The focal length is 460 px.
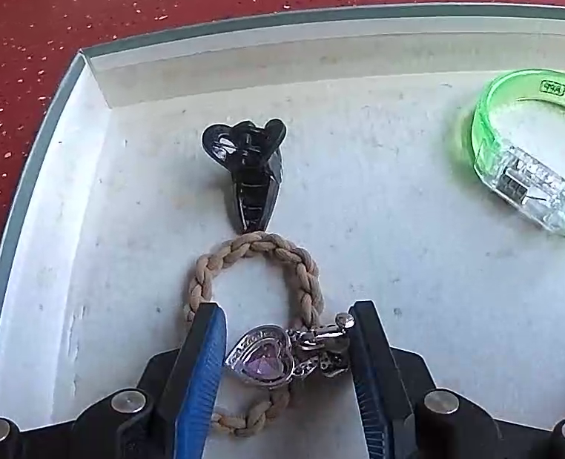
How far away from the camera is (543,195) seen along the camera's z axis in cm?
13.6

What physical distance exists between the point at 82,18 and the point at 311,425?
0.273m

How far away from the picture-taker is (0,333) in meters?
0.114

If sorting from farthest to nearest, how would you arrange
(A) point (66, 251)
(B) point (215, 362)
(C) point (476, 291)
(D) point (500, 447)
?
(A) point (66, 251), (C) point (476, 291), (B) point (215, 362), (D) point (500, 447)

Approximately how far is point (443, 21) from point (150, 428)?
17.5cm

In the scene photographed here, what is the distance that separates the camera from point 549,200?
0.442ft

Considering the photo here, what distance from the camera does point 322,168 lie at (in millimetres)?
165

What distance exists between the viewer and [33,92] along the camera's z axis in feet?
0.723

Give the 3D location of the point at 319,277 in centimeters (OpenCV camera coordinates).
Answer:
(1.2, 1.5, 14.3)

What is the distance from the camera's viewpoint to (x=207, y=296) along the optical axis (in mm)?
140

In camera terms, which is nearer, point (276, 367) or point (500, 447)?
point (500, 447)

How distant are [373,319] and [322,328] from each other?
2.1cm

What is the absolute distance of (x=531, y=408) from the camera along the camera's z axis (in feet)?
0.370

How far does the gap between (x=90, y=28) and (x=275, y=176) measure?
0.183m

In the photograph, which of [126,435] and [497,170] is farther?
[497,170]

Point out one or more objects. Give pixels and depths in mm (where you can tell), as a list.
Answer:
- purple heart pendant [263, 354]: 128 mm
- tray [36, 210]: 140 mm
- braided beige hair tie [255, 284]
- green translucent bangle [556, 157]

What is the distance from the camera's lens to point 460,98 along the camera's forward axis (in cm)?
17.6

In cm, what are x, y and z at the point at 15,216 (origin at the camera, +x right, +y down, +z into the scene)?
(-8.7, -0.3, 13.1)
